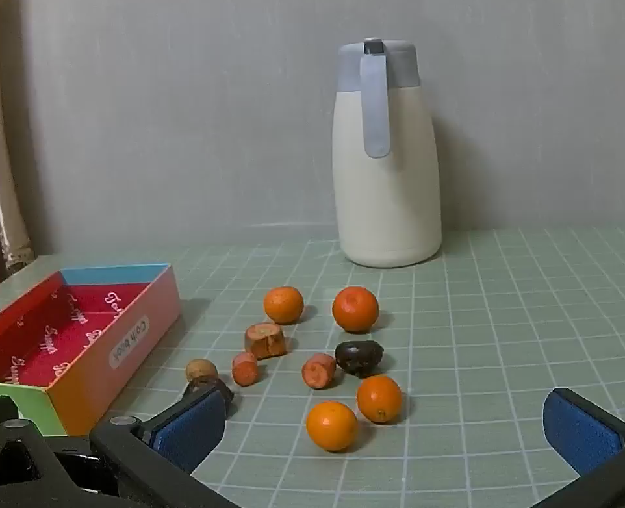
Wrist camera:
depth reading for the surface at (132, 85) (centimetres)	72.1
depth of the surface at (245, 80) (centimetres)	68.0
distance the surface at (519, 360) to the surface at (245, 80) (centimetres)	54.0
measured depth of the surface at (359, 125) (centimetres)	51.8
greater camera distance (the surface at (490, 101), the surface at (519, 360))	surface at (490, 101)
